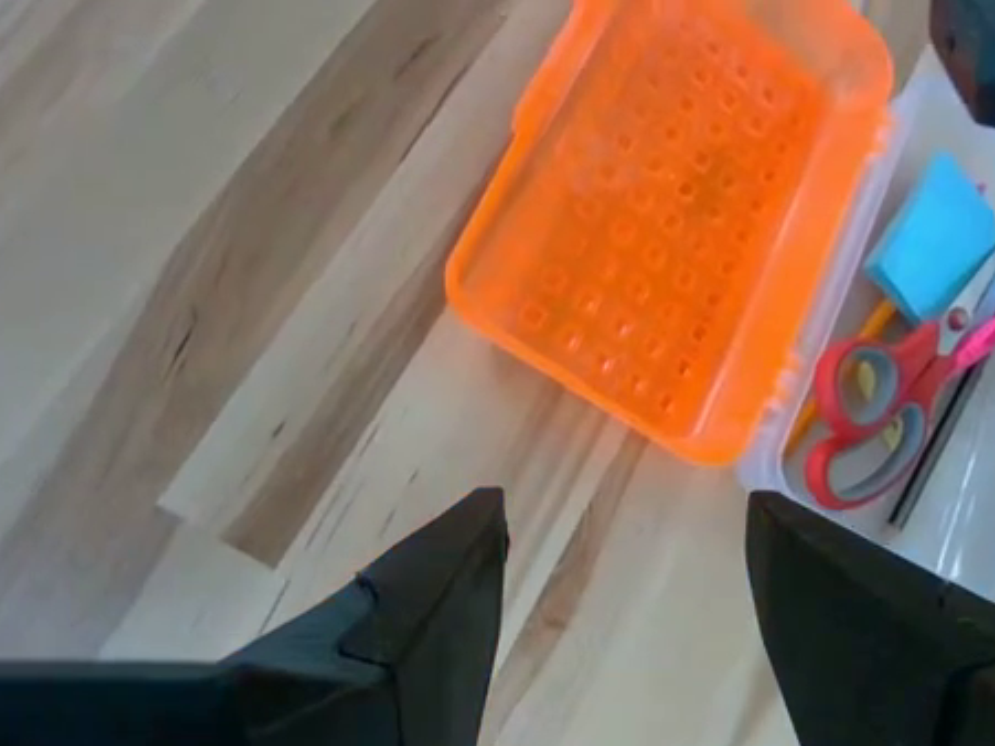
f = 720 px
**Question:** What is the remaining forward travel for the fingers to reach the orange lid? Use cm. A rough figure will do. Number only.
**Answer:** 22

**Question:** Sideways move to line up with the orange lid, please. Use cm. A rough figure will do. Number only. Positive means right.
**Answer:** 3

